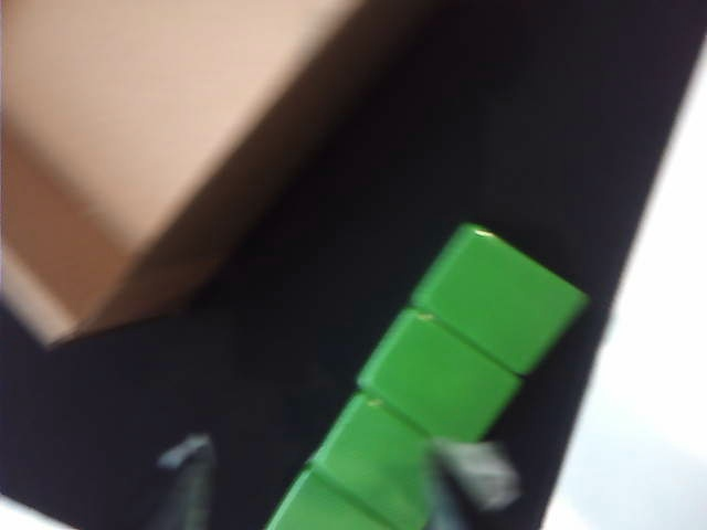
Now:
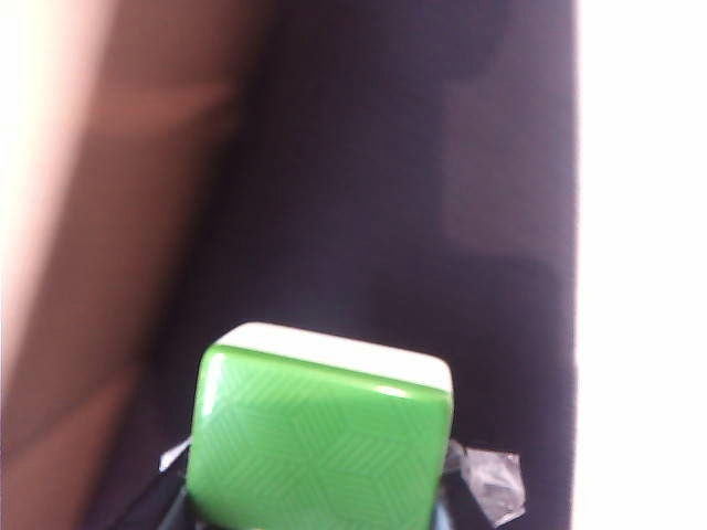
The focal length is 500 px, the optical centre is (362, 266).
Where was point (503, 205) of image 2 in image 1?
[608, 122]
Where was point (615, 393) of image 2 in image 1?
[658, 289]
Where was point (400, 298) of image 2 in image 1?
[505, 180]
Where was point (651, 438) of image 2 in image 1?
[676, 331]
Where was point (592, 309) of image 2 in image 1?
[657, 219]
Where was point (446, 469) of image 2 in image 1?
on the gripper
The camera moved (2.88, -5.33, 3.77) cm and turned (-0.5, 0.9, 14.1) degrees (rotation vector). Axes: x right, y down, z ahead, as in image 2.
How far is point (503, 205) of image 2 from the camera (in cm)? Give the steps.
Match in image 1: (608, 122)
Lens distortion: small
Corrected for the turn = (608, 122) rotated by (0.5, -0.9, -14.1) degrees = (556, 64)
Parallax in y = 64 - 205 = -141 px
Pixels from centre = 64 - 266 = -202 px
Depth = (focal length * move down - pixels from centre * move ahead) / parallax = (500 * (-5.33) - (-202) * 3.77) / (-141) = (-2665 - (-761.54)) / (-141) = -1903.46 / (-141) = 13.5 cm
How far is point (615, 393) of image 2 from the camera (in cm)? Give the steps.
Match in image 1: (658, 289)
Lens distortion: small
Corrected for the turn = (658, 289) rotated by (0.5, -0.9, -14.1) degrees = (644, 213)
Parallax in y = 213 - 393 = -180 px
Pixels from centre = 213 - 266 = -53 px
Depth = (focal length * move down - pixels from centre * move ahead) / parallax = (500 * (-5.33) - (-53) * 3.77) / (-180) = (-2665 - (-199.81)) / (-180) = -2465.19 / (-180) = 13.7 cm
